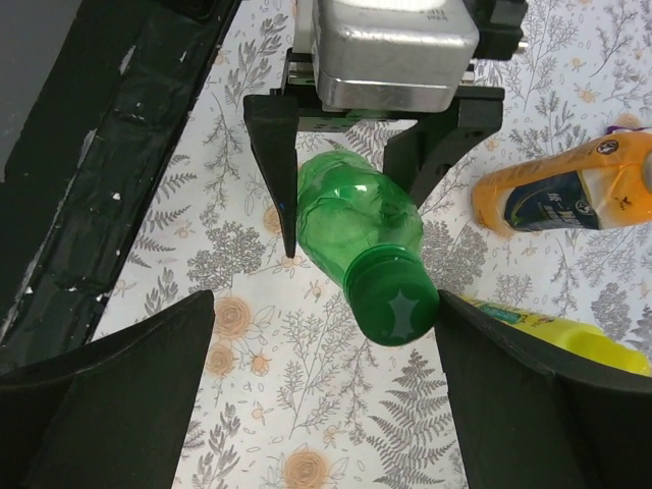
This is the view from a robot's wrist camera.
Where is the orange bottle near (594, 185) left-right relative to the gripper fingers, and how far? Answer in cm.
18.6 centimetres to the right
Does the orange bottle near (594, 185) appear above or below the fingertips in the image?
Above
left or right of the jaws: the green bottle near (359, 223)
Right
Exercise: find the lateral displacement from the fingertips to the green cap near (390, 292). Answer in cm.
2.3 centimetres to the right
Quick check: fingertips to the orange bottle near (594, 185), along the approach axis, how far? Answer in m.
0.129 metres
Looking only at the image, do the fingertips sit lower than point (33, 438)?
No
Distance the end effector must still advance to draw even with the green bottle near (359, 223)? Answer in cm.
4.1 centimetres
